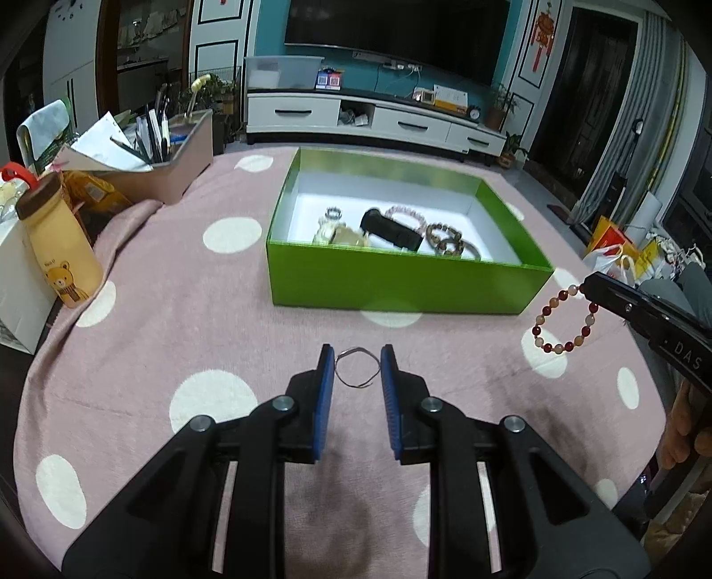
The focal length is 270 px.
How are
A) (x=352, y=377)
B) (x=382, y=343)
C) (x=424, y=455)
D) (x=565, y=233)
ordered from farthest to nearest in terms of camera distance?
1. (x=565, y=233)
2. (x=382, y=343)
3. (x=352, y=377)
4. (x=424, y=455)

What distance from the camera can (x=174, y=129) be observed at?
1.082 feet

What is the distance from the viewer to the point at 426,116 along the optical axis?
1.648 m

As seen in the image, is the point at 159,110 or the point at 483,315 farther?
the point at 159,110

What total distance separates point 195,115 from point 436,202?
449mm

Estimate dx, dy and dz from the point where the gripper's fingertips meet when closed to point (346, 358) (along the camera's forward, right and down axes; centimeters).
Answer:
(8.5, -0.7, 2.7)

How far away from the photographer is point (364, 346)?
0.744 feet

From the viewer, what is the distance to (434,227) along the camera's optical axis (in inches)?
14.32

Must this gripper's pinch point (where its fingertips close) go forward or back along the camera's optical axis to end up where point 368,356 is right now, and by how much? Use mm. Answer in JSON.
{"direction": "forward", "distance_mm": 90}

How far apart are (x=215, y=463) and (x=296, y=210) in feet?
1.051

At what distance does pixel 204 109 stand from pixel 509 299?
197.8 centimetres

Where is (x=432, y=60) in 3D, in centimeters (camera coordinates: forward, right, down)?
(150.6, 58.0, -168.2)

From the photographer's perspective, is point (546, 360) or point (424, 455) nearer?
point (424, 455)

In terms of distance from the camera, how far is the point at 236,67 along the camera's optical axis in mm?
1329

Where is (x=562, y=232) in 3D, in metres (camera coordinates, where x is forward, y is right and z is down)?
(1.528, 1.479, -0.355)

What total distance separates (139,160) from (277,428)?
0.386 metres

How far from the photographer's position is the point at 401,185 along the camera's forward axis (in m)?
0.372

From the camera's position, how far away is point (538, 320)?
16.9cm

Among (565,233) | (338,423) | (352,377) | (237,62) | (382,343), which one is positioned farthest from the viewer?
(565,233)

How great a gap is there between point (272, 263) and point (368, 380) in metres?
0.117

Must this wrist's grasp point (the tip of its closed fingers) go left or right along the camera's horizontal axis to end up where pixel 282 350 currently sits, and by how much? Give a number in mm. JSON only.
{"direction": "left", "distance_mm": 59}

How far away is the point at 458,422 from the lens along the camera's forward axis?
0.069 meters

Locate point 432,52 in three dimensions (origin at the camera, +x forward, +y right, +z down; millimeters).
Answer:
(1457, 576, -1727)

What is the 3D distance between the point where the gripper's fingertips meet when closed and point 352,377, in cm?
8.4

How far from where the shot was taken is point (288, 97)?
1.388 metres

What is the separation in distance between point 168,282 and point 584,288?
14.16 inches

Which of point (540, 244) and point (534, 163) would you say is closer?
point (540, 244)
